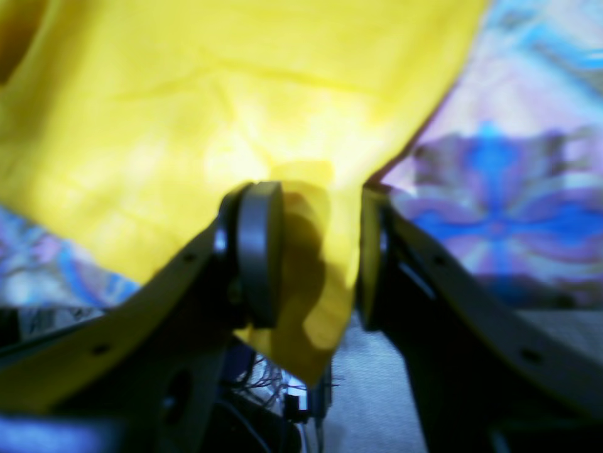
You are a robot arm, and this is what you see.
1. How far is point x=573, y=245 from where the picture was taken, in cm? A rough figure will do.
10
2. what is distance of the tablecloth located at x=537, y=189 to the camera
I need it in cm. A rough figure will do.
11
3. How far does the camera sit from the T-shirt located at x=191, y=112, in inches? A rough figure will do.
5
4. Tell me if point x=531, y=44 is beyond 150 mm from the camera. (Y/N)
N
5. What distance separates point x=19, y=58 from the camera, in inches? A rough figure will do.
6
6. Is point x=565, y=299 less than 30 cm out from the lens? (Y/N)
Y
